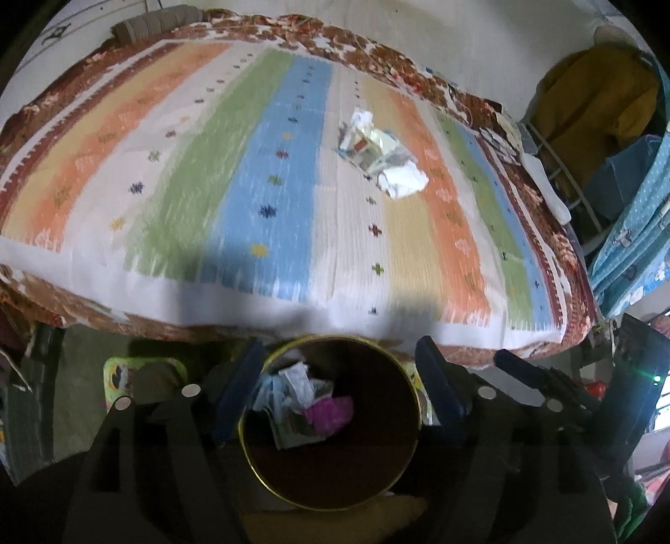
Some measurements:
[request] The striped bedspread at (272, 188): more than 200 millimetres from the lens or not? Yes or no?
[reply] Yes.
[request] Which is nearer in depth, the surface at (321, 298) or the surface at (382, 450)?
[reply] surface at (321, 298)
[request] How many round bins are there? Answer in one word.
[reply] One
[request] Which has more distance from the camera: the surface at (453, 370) or the crumpled white paper at (404, 180)?
[reply] crumpled white paper at (404, 180)
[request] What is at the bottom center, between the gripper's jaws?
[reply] a round bin with trash inside
[request] So how far away from us is the magenta plastic bag at (329, 412) in this picture? Answer in millimeters.
[reply] 422
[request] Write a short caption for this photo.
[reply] A gripper hovers over a bin of trash beside a colorful striped cloth with crumpled litter on it.
